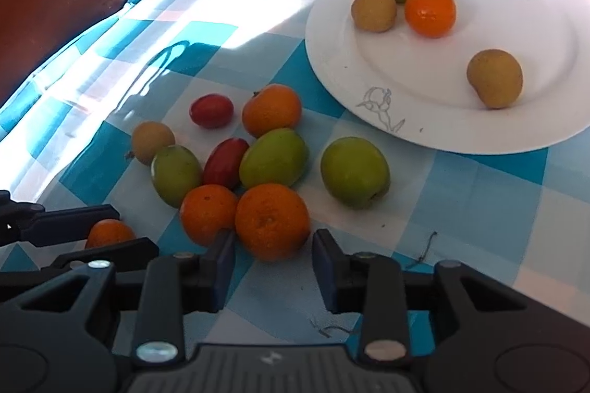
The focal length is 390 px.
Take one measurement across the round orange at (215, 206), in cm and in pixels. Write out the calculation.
Actual span ≈ 3.0 cm
Edge pixels: (184, 230), (233, 193)
Span in the image = sqrt((233 - 184)^2 + (230 - 193)^2) = 61 px
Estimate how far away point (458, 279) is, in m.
0.077
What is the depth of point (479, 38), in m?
0.204
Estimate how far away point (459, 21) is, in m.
0.217
